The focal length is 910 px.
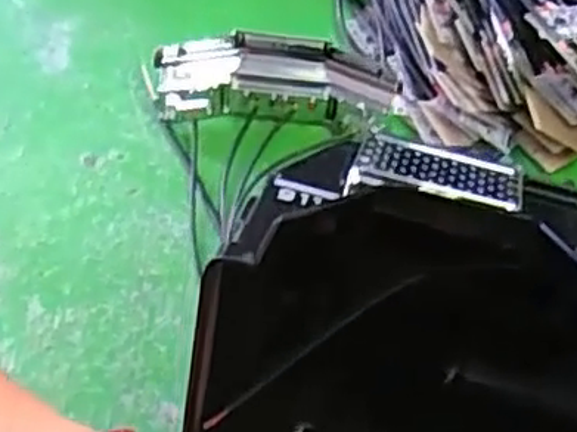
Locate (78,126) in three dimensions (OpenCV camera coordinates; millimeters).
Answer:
(-87, -38, 391)

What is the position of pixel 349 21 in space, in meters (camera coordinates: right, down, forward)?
(0.029, -0.092, 0.423)

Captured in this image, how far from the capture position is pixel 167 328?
34.1cm

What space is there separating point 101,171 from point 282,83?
8.2 centimetres

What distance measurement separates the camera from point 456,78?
378 mm

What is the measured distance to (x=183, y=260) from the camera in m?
0.36

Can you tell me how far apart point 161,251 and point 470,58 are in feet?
0.49

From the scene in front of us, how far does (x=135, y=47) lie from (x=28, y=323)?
139 mm

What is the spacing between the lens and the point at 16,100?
0.40 meters

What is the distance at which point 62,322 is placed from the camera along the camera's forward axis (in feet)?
1.12

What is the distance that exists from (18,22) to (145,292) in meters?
0.15

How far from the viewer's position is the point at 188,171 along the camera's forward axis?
1.236 ft

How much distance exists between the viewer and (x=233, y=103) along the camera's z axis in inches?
15.26

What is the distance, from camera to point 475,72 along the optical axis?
380 millimetres

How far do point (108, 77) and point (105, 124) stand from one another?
0.03 m

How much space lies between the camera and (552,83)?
0.38 meters

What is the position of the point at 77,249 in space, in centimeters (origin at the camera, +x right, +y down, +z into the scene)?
(-7.9, 1.2, 36.0)
